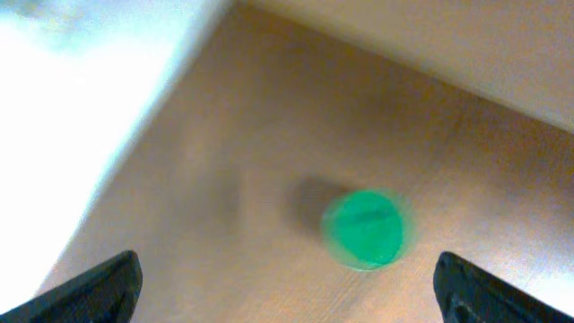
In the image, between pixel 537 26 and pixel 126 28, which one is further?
pixel 126 28

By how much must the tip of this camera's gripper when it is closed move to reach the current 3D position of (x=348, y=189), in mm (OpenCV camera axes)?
(80, 2, 268)

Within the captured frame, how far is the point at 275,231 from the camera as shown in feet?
1.265

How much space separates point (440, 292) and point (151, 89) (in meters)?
0.477

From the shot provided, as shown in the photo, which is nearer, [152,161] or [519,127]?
[519,127]

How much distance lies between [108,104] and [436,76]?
44.9 centimetres

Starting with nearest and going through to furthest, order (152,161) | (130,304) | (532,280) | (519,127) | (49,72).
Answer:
(130,304) → (532,280) → (519,127) → (49,72) → (152,161)

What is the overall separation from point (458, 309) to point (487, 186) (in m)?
0.279

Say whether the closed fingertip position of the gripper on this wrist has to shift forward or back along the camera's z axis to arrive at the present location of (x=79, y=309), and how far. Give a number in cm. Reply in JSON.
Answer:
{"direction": "back", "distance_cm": 2.6}

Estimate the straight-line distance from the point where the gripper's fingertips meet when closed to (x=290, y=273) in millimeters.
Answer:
289

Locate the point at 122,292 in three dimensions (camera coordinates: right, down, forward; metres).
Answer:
(-0.048, 0.039, 0.085)

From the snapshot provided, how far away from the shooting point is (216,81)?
495 millimetres

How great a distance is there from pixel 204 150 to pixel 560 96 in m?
0.451

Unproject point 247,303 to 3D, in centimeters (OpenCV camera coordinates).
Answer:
(-4.8, 18.5, 37.4)

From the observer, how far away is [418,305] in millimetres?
303

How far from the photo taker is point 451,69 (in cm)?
36.1

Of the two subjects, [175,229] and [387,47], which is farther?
[175,229]

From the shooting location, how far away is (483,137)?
0.320 m

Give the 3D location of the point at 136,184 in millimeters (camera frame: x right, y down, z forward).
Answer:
(-258, 42, 506)

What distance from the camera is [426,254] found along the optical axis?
0.312m

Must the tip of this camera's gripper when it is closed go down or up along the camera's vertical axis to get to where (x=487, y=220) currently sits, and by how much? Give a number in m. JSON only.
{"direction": "down", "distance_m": 0.027}

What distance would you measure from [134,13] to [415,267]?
18.62 inches

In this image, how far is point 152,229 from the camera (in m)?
0.466

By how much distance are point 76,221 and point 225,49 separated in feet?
1.268

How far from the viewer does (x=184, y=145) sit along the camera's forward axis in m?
0.486

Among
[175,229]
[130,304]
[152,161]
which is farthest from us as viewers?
[152,161]

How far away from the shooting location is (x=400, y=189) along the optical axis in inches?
13.36
